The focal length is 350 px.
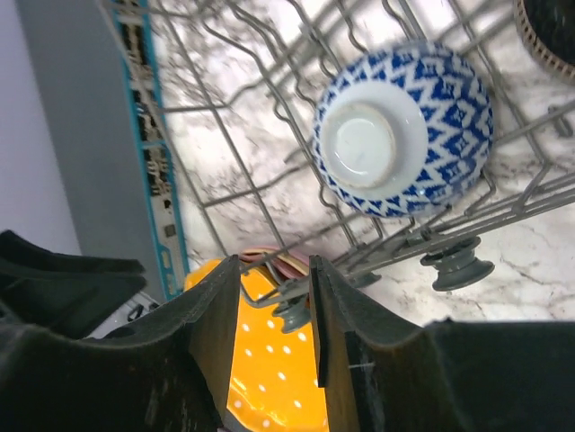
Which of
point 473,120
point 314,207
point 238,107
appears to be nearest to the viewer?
point 473,120

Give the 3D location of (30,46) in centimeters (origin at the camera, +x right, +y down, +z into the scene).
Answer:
(-39.7, -26.2, 53.1)

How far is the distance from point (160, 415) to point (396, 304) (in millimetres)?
252

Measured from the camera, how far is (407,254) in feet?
0.564

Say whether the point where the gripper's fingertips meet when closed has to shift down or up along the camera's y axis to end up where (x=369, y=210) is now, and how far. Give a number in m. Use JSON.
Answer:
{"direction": "up", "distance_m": 0.025}

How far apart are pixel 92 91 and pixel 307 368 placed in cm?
41.6

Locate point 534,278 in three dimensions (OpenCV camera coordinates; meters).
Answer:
(0.152, 0.037, 0.217)

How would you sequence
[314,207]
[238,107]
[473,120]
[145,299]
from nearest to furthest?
[473,120] → [314,207] → [238,107] → [145,299]

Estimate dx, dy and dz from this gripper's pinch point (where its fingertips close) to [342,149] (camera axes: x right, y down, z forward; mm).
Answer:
(37, -60, 61)

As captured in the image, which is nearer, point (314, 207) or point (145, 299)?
point (314, 207)

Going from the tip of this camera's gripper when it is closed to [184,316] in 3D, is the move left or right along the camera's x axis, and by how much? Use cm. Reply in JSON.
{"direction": "left", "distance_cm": 2.0}

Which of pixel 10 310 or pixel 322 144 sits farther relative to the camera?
pixel 10 310

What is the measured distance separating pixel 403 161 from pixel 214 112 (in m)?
0.196

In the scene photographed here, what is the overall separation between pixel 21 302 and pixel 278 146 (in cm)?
23.5

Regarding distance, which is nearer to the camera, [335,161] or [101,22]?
[335,161]

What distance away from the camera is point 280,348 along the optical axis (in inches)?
12.66

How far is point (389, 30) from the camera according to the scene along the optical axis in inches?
9.13

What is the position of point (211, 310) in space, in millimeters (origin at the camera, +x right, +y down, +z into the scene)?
(-21, 25, 95)

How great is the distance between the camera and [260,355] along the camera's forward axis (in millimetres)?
343

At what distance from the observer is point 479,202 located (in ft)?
0.737

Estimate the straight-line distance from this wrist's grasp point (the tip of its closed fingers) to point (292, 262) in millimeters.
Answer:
138

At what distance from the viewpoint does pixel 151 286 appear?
485mm

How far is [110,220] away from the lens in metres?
0.515

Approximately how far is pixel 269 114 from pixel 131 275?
18.3 cm

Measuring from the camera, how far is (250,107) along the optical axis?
0.333 metres

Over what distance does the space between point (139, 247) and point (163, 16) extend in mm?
285

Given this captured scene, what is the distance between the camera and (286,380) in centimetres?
32.9
